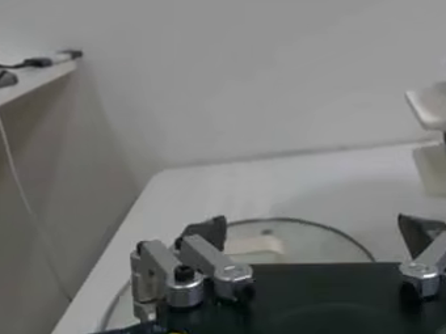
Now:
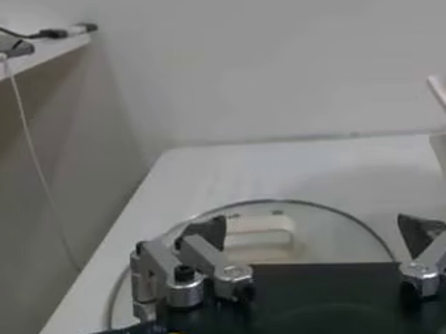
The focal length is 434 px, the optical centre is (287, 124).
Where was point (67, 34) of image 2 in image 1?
[51, 63]
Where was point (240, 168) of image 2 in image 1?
[230, 187]
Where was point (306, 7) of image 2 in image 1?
[288, 24]
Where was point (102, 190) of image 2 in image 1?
[94, 216]
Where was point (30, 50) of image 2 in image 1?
[14, 81]
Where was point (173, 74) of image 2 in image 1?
[159, 96]
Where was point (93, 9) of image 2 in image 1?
[76, 36]
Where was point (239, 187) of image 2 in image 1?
[229, 208]
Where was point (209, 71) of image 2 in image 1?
[195, 92]
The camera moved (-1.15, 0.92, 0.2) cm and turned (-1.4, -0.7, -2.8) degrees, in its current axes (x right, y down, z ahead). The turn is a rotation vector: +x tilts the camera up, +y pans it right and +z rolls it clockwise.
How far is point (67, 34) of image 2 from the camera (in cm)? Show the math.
In image 1: (51, 63)
Lens distortion: small
Corrected for the turn = (51, 63) rotated by (1.4, 0.7, 2.8) degrees = (60, 41)
Parallax in x = 60 − 67 = -7 px, too small to triangulate
Estimated depth ≈ 65.4 cm
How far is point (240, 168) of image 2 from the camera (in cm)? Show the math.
In image 1: (230, 187)
Lens distortion: small
Corrected for the turn = (230, 187) rotated by (1.4, 0.7, 2.8) degrees = (233, 173)
Parallax in x = 233 − 240 = -7 px, too small to triangulate
Estimated depth ≈ 67.6 cm
